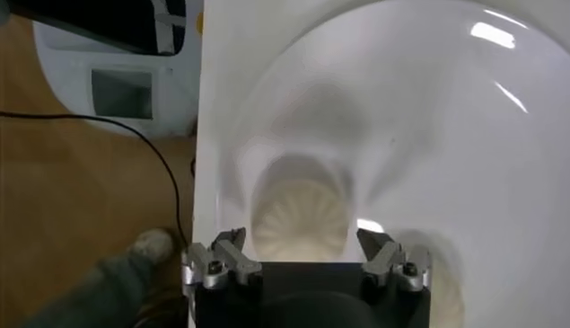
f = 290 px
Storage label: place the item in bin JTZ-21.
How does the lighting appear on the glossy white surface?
Bright light produces several white glare spots on the glossy surface.

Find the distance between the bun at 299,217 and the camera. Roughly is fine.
206 millimeters

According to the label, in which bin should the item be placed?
Bin JTZ-21

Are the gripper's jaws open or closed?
Open

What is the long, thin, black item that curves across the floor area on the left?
A cable

